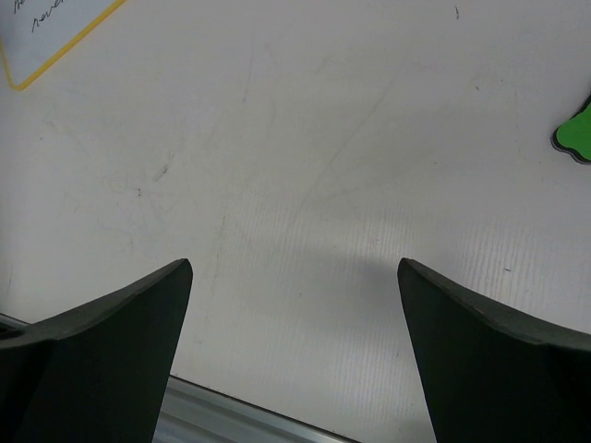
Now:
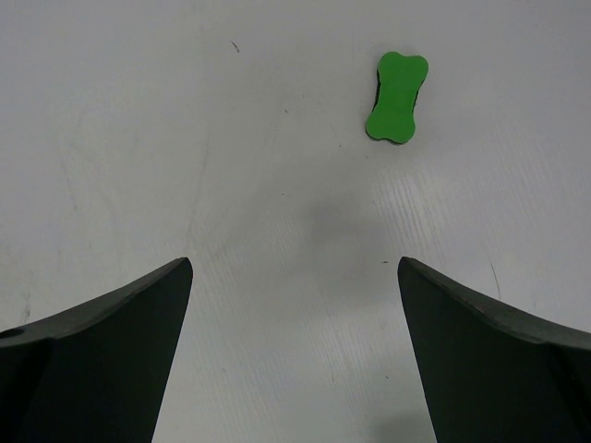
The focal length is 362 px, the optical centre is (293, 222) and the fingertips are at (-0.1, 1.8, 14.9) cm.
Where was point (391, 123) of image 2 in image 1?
[587, 136]
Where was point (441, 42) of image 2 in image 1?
out of view
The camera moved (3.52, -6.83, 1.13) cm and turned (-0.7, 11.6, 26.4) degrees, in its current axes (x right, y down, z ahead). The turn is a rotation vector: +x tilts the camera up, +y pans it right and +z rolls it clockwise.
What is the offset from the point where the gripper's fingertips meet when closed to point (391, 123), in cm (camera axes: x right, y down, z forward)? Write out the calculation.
Match in image 1: (587, 136)
Lens distortion: small
Without the rotation = (587, 136) rotated by (0.7, -11.6, -26.4) degrees = (425, 48)
Disparity in y = 48 - 123 = -75 px
Pixels from centre = 48 - 222 = -174 px
Depth = (focal length * move down - pixels from centre * move ahead) / disparity = (362 * (-6.83) - (-174) * 1.13) / (-75) = (-2472.46 - (-196.62)) / (-75) = -2275.84 / (-75) = 30.3 cm
Right of the camera = (x - centre x) * depth / focal length = (391 - 293) * 30.3 / 362 = 8.2 cm
Down from the camera = (y - centre y) * depth / focal length = (123 - 222) * 30.3 / 362 = -8.3 cm
From the fingertips = (right, down, depth) - fingertips = (8.2, -8.3, 30.3) - (-0.1, 1.8, 14.9) = (8.3, -10.1, 15.4) cm
Between the fingers? no
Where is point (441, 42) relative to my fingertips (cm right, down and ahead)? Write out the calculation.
Match in image 1: out of view, so can't triangulate
Estimated depth ≈ 30.3 cm
Right of the camera ≈ 12.6 cm
Down from the camera ≈ -15.2 cm
From the fingertips = (right, down, depth) - fingertips = (12.6, -15.2, 30.3) - (-0.1, 1.8, 14.9) = (12.7, -17.0, 15.4) cm
Between the fingers? no
